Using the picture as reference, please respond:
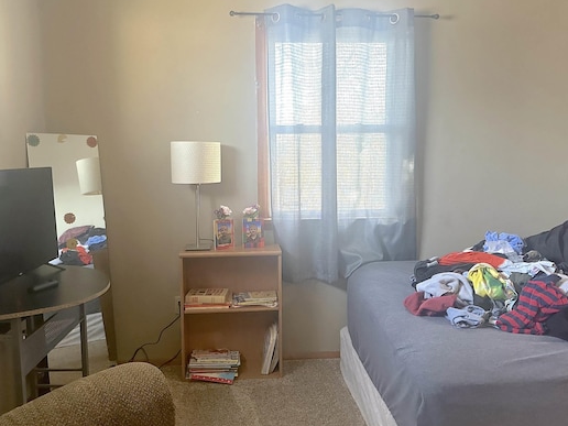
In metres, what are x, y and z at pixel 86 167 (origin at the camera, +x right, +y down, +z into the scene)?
(-1.09, -0.25, 2.65)

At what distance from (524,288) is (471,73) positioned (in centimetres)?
157

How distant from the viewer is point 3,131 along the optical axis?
2259 millimetres

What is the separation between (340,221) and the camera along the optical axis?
288 cm

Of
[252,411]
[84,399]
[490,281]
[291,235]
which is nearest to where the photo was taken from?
[84,399]

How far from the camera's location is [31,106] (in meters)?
2.56

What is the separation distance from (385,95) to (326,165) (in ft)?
1.77

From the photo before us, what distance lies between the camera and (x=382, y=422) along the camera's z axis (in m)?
2.01

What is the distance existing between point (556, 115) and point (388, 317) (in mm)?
1926

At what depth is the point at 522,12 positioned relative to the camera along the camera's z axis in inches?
116

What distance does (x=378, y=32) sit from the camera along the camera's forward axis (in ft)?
9.09

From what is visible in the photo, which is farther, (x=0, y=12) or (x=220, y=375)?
(x=220, y=375)

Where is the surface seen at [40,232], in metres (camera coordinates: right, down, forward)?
(-1.07, 0.09, 2.10)

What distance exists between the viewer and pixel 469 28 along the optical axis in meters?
2.90

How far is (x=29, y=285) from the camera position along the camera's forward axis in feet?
6.36

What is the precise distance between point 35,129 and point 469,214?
2.60 meters

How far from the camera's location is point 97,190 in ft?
8.83

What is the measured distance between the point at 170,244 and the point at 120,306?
47 centimetres

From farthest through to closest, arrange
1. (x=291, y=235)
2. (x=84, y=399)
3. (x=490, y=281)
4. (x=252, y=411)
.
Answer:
(x=291, y=235)
(x=252, y=411)
(x=490, y=281)
(x=84, y=399)

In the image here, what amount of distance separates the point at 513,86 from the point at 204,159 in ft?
6.34

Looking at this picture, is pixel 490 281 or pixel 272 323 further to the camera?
pixel 272 323

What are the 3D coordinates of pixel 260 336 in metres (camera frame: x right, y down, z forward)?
(-0.14, 0.74, 2.92)

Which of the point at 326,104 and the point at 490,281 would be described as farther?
the point at 326,104
